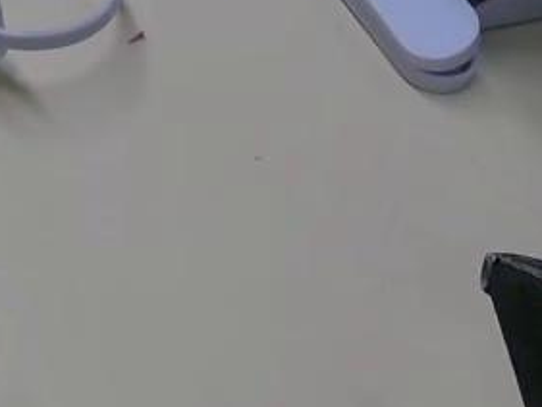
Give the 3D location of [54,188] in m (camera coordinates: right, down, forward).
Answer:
(-0.057, -0.004, 0.196)

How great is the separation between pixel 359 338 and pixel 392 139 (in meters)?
0.072

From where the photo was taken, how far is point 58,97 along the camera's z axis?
215mm

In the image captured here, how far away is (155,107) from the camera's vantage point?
221 millimetres

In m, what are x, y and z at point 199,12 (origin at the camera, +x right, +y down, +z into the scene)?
(-0.024, -0.063, 0.251)

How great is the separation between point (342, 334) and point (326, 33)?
0.114 metres

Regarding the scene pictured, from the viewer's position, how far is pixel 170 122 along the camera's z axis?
219mm

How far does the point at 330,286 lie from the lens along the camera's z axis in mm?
196

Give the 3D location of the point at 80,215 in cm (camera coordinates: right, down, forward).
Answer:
(-4.9, 0.3, 19.2)

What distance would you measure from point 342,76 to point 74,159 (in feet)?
0.304

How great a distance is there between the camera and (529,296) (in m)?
0.099

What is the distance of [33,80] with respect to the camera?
0.216 meters

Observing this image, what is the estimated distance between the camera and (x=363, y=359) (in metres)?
0.185

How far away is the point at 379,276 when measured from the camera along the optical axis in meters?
0.202

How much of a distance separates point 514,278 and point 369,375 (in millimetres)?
85

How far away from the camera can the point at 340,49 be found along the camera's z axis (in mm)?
257
